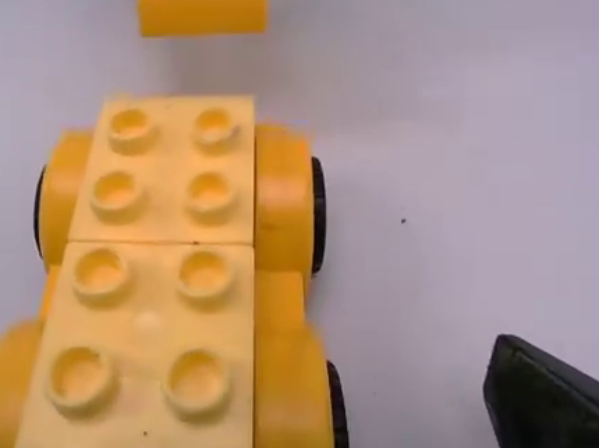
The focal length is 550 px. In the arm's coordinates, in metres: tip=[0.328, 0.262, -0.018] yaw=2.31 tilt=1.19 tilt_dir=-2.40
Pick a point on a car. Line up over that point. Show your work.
Car: pixel (153, 305)
Where the gripper would land: (227, 370)
Error right in the image ≈ -0.011 m
Error up in the image ≈ 0.003 m
Image right, in the arm's axes = (cos(yaw), sin(yaw)) = (cos(2.31), sin(2.31)) = (-0.674, 0.739)
Image up, in the arm's axes = (-sin(yaw), cos(yaw)) = (-0.739, -0.674)
Move = error right * image right + error up * image up = -0.011 * (-0.674, 0.739) + 0.003 * (-0.739, -0.674) = (0.005, -0.010) m
Goal = tip + move = (0.328, 0.262) + (0.005, -0.010) = (0.333, 0.252) m
Distance to move = sqrt(0.005^2 + (-0.010)^2) = 0.011 m
Lined up before the move (within 0.02 m)? 0.011 < 0.02, so yes
